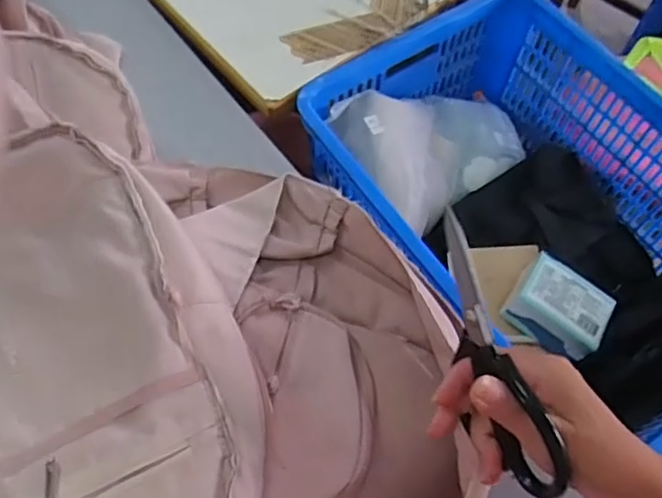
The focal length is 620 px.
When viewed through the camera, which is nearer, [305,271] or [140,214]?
[140,214]

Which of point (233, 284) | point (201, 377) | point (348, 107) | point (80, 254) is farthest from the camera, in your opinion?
point (348, 107)

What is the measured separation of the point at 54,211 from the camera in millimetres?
445

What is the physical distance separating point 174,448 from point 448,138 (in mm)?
687

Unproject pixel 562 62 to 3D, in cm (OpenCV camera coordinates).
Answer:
(34.0, -27.3, 90.5)

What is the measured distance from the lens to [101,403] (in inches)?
14.94

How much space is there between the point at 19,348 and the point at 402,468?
0.947 feet

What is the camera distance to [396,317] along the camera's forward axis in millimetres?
547

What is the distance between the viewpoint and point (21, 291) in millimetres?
422

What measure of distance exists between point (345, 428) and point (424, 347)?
4.50 inches

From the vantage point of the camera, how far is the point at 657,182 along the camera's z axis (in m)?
0.87

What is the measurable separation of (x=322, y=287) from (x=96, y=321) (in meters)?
0.21

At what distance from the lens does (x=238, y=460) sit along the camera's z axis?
0.38 metres

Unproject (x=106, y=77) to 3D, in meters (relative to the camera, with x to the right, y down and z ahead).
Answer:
(-0.232, -0.177, 0.643)

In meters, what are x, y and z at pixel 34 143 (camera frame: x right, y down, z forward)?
(-0.217, -0.077, 0.455)

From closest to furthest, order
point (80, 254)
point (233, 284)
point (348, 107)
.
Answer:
point (80, 254) → point (233, 284) → point (348, 107)

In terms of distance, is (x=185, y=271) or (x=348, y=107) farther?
(x=348, y=107)

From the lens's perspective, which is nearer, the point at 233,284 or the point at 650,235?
the point at 233,284

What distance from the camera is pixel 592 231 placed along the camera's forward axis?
92.5cm

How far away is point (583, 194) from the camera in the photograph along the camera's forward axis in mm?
925

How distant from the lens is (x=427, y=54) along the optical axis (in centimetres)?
90.6

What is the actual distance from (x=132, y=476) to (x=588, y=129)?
818 millimetres

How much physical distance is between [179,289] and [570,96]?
725 millimetres
